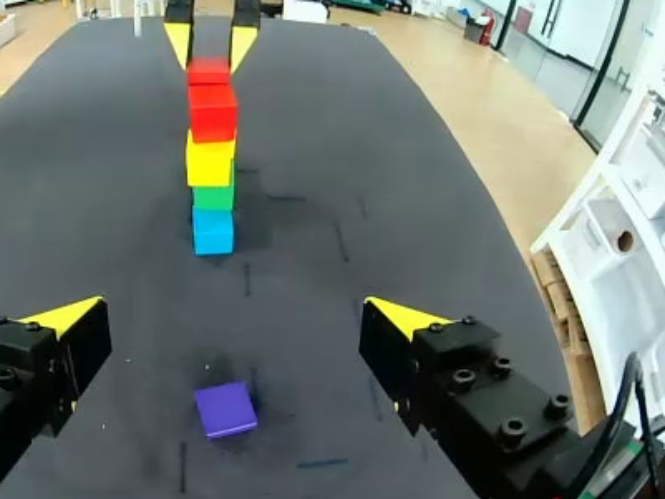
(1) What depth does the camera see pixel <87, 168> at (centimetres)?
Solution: 28.5
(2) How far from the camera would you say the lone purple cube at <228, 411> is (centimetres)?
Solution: 18.1
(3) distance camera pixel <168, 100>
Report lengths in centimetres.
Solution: 38.0
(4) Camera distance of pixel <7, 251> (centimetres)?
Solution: 20.7
